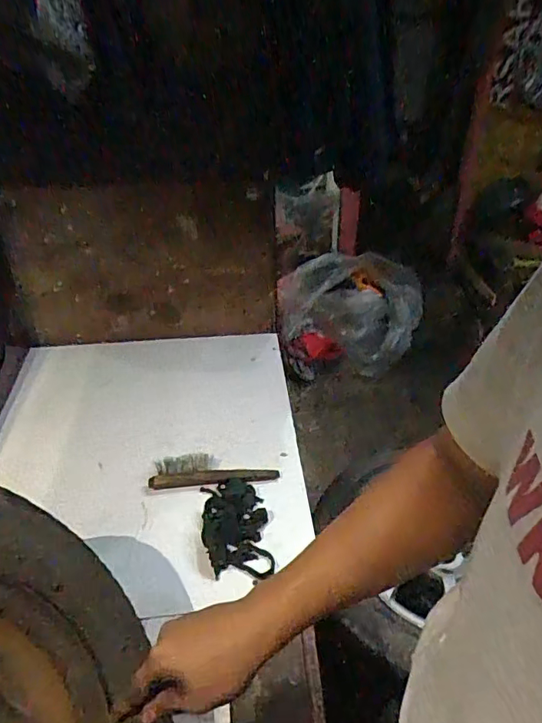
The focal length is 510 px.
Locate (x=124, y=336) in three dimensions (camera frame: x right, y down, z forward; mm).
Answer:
(-327, -56, 1132)

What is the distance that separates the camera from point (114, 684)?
45.9 cm

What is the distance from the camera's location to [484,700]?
0.847 feet

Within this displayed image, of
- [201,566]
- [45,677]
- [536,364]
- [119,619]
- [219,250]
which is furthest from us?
[219,250]

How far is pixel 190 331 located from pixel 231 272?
0.233 metres

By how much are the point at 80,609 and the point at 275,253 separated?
2.390 feet

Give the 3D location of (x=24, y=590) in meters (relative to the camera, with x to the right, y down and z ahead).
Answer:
(-0.219, 0.203, 0.449)

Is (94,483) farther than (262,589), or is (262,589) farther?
(94,483)

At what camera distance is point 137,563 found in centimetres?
71.4

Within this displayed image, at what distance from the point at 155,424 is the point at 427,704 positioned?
0.705 metres

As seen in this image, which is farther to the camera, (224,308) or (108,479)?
(224,308)

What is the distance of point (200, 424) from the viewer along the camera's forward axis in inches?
38.19

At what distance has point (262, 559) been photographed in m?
0.723

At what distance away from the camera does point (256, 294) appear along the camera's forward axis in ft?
3.677

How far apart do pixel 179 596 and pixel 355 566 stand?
1.225 ft

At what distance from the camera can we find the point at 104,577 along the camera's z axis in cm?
52.3

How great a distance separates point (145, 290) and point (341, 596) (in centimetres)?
76.1

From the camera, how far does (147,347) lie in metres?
1.102

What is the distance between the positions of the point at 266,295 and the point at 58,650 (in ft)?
2.680

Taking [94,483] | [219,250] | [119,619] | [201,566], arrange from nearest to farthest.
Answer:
[119,619] < [201,566] < [94,483] < [219,250]

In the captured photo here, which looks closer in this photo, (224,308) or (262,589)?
(262,589)

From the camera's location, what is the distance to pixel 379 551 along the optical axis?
0.403m

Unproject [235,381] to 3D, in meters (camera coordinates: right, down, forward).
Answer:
(-0.072, 0.039, 1.016)
